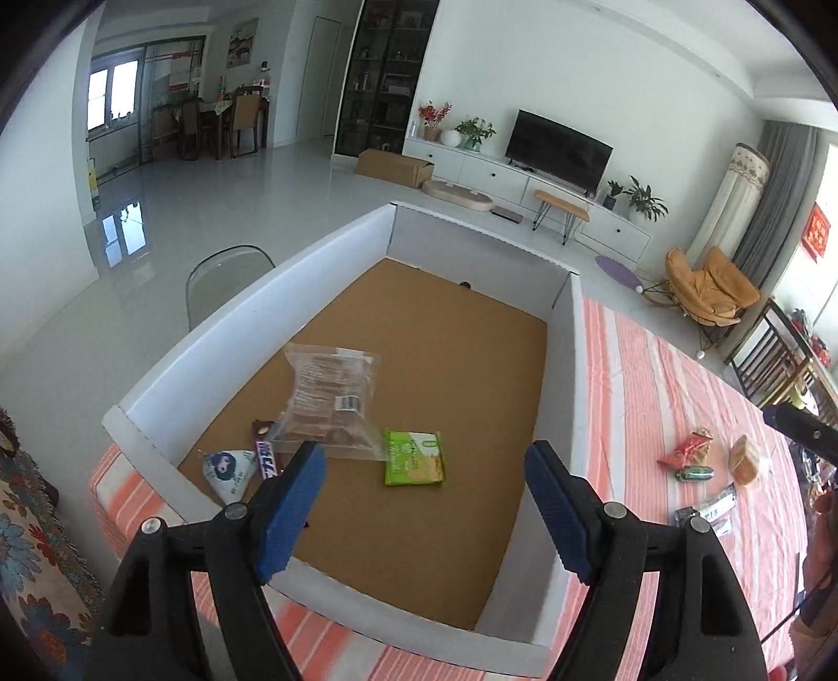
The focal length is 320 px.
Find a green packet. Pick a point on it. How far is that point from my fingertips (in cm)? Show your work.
Where the fingertips would meet: pixel (422, 443), depth ~ 13.1 cm
Green packet: pixel (414, 456), depth ~ 25.8 cm
Ahead = object depth - fingertip depth = 25.8 - 13.1 = 12.7 cm
Right of the fingertips ~ -0.7 cm
Down from the fingertips ~ 4.5 cm
Distance = sqrt(ahead**2 + right**2 + down**2) = sqrt(12.7**2 + (-0.7)**2 + 4.5**2) = 13.5 cm
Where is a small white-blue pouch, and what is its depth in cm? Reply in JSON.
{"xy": [231, 472], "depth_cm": 19.8}
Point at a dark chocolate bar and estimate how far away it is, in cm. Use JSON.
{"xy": [265, 448], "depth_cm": 21.9}
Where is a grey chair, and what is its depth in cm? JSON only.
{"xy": [225, 278], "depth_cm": 59.5}
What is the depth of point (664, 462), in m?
0.318
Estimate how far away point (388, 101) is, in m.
2.309
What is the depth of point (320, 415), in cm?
24.2
